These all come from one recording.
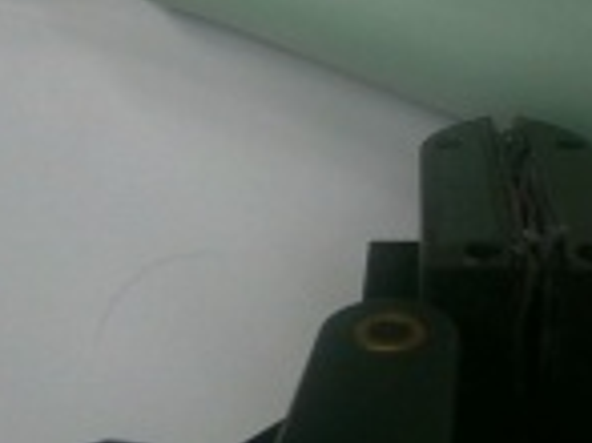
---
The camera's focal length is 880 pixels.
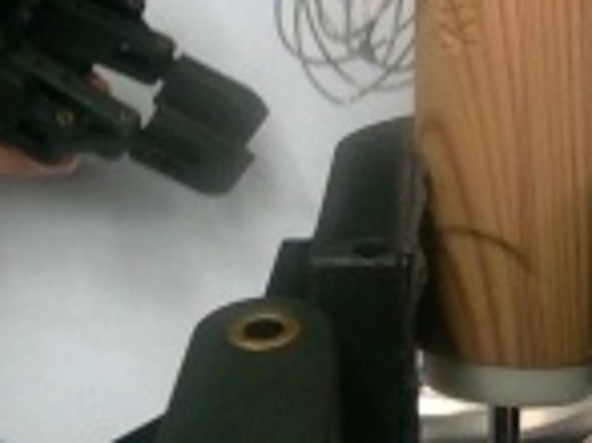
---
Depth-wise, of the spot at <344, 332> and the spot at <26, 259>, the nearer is the spot at <344, 332>.
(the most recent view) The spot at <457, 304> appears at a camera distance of 9 cm.
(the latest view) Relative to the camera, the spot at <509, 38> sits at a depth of 9 cm.
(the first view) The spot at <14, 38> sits 14 cm from the camera.
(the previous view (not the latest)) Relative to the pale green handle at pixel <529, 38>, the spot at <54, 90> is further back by 5 cm.
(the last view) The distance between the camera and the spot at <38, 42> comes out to 34 cm.
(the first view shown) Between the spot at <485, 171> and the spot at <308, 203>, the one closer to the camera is the spot at <485, 171>.
